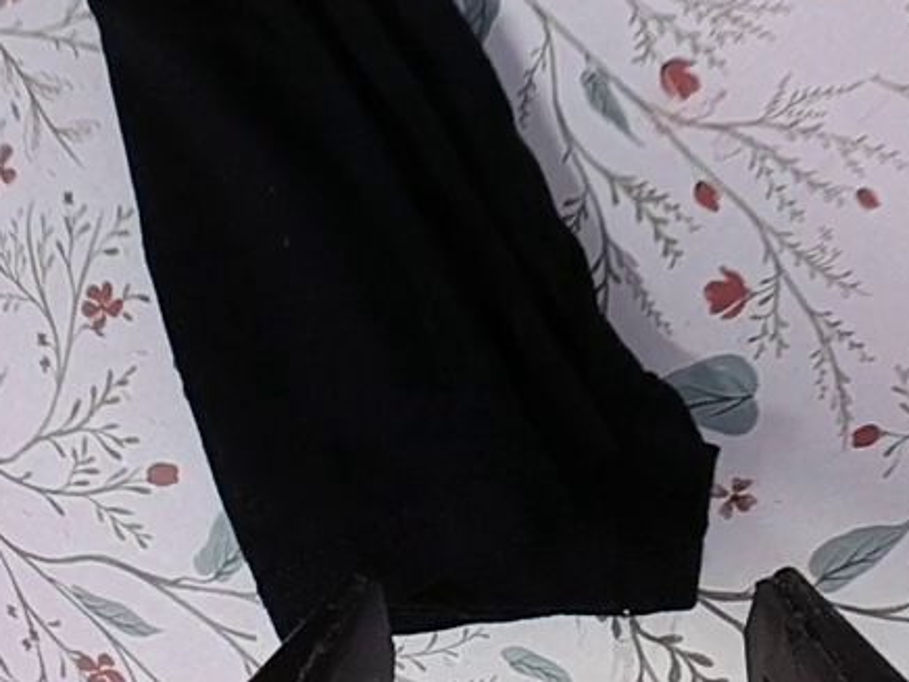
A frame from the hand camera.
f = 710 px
**Which direction and how far sideways to align the fingertips with the black fabric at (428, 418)?**
Approximately 3.0 cm to the left.

**Estimate how much forward motion is left before the fingertips come level with the black fabric.**
Around 5.9 cm forward.

